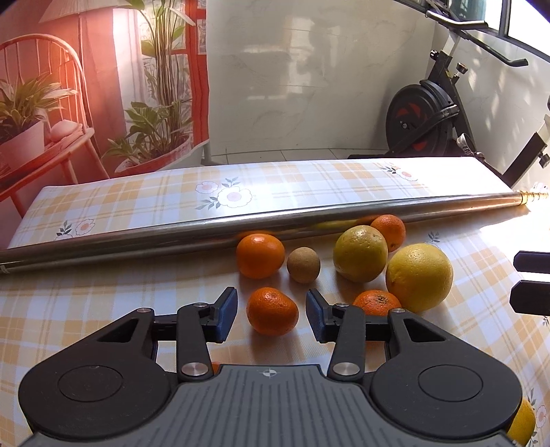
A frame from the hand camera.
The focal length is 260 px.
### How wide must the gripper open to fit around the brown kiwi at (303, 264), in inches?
1.1 inches

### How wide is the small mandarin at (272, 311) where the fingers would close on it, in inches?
1.4 inches

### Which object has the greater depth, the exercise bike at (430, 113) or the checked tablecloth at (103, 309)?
the exercise bike

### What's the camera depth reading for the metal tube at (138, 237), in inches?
7.9 inches

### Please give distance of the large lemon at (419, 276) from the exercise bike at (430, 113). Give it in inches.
44.9 inches

